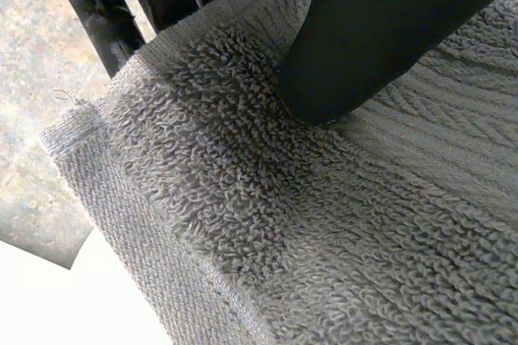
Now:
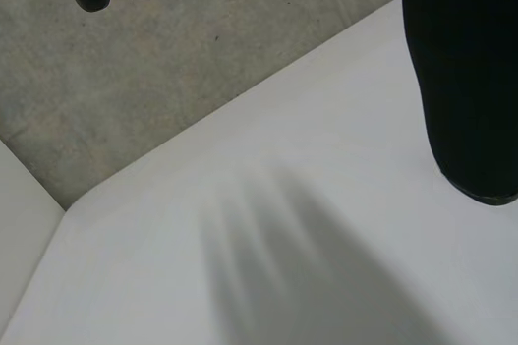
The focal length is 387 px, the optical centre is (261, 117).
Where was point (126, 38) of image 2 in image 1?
[53, 52]
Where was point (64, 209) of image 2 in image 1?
[67, 268]
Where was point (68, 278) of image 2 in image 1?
out of view
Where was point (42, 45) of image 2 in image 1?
out of view
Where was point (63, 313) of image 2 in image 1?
out of view
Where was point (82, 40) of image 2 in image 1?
[2, 74]
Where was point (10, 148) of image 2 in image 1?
out of view
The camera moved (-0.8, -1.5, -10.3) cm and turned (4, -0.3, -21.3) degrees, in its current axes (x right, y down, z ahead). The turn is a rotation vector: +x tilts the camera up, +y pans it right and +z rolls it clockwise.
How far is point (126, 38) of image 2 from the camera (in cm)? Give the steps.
Match in image 1: (53, 52)
Lens distortion: small
Without the rotation = (53, 52) rotated by (-4, 0.3, 21.3) degrees = (91, 10)
Parallax in x = 91 - 126 = -35 px
Pixels from centre = 91 - 261 = -170 px
Depth = (focal length * move right - pixels from centre * move ahead) / parallax = (387 * (-0.8) - (-170) * (-10.3)) / (-35) = (-309.6 - 1751) / (-35) = -2060.6 / (-35) = 58.9 cm
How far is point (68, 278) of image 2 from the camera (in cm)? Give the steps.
Match in image 1: out of view, so can't triangulate
Depth by eye: about 40.7 cm
